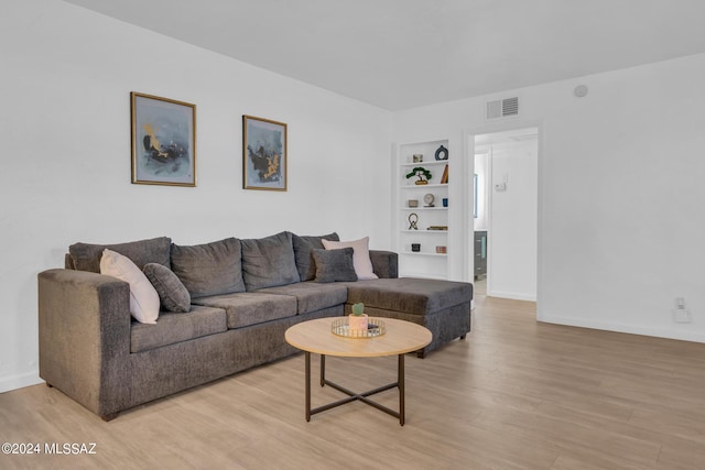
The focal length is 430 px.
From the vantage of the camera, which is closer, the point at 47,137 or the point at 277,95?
the point at 47,137

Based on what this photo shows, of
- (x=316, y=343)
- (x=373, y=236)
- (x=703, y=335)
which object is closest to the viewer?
(x=316, y=343)

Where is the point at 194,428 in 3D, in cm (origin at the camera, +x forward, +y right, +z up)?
(222, -82, -101)

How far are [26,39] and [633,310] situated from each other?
549 centimetres

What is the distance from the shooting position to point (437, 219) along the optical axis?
5820mm

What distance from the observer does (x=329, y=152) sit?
201 inches

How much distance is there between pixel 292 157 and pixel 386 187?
5.75ft

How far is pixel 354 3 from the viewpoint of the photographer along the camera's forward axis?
296cm

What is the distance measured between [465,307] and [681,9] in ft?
9.08

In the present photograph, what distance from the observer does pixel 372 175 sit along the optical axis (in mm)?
5742

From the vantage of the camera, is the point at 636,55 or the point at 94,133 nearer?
the point at 94,133

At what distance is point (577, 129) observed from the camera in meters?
4.48

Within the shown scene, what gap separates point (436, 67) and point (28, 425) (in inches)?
163

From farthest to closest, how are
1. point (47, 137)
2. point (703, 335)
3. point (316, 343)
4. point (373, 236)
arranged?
point (373, 236)
point (703, 335)
point (47, 137)
point (316, 343)

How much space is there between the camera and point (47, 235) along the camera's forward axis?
2.88 meters

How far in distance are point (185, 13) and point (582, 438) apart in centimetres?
367

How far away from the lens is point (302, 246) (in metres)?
4.32

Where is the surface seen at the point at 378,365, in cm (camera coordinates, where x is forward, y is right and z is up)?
(320, 19, -98)

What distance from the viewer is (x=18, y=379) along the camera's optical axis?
9.09ft

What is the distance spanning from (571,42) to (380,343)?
3.07m

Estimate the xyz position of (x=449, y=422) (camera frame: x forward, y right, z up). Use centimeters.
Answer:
(229, 52, -100)

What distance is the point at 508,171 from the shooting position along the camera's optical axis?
6.12 m

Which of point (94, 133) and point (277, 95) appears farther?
point (277, 95)
